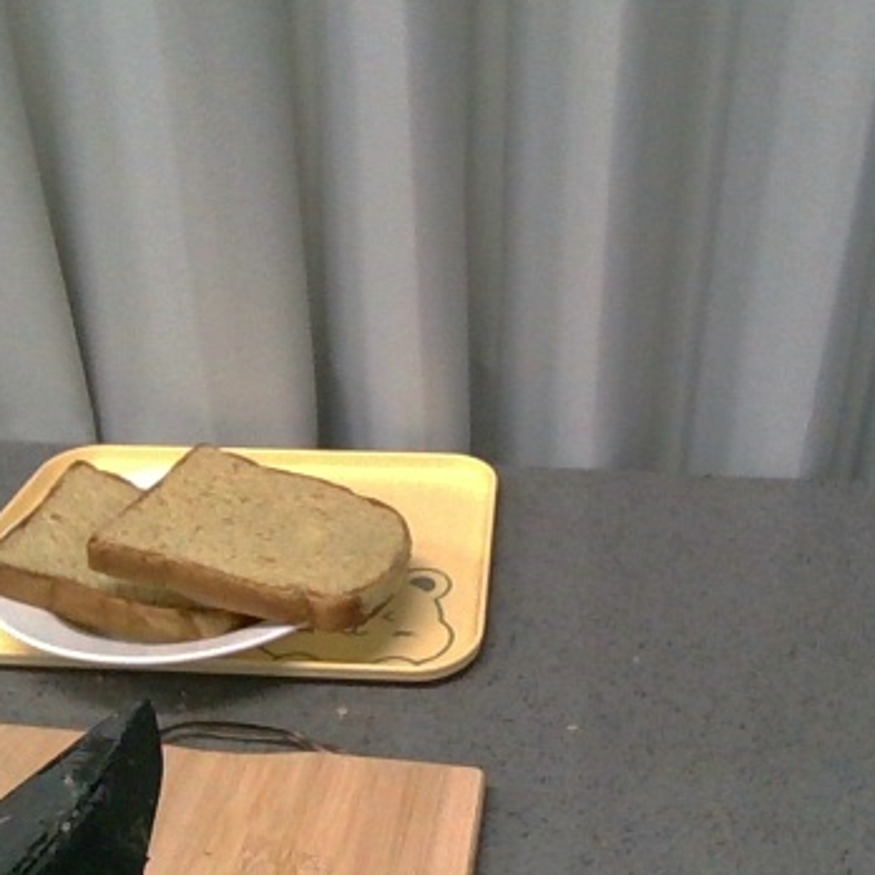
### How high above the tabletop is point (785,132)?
It's 23.0 centimetres up.

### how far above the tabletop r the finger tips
The tips are 27.0 centimetres up.

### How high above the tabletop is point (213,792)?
It's 1.7 centimetres up.

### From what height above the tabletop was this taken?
The camera is at 34.0 centimetres.

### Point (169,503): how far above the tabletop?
Its height is 8.1 centimetres.

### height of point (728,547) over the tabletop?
Its height is 0.0 centimetres.

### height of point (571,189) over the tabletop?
Its height is 19.4 centimetres.

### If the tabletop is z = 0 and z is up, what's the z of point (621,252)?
It's 15.6 centimetres up.

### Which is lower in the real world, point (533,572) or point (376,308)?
It's point (533,572).

